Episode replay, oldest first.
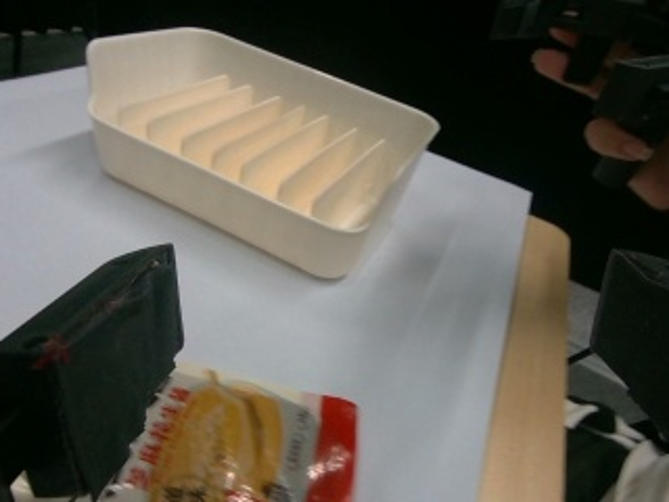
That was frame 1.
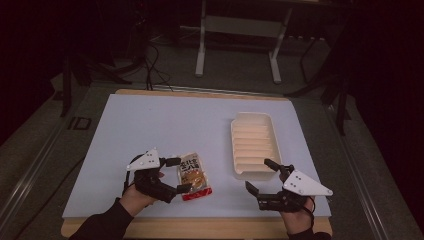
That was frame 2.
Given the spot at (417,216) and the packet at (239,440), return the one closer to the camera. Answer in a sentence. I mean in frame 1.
Of the spot at (417,216) and the packet at (239,440), the lower depth value goes to the packet at (239,440).

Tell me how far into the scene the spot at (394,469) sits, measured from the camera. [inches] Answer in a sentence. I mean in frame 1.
The distance between the lens and the spot at (394,469) is 8.6 inches.

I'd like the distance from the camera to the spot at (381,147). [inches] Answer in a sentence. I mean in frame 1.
The spot at (381,147) lies at roughly 14.5 inches from the camera.

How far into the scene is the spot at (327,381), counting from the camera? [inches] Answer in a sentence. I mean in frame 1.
Seen from the camera, the spot at (327,381) lies at a depth of 9.9 inches.

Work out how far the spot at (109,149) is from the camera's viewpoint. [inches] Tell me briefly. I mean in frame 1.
The depth of the spot at (109,149) is 12.9 inches.

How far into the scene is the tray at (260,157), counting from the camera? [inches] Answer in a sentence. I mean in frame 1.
The distance between the lens and the tray at (260,157) is 12.0 inches.

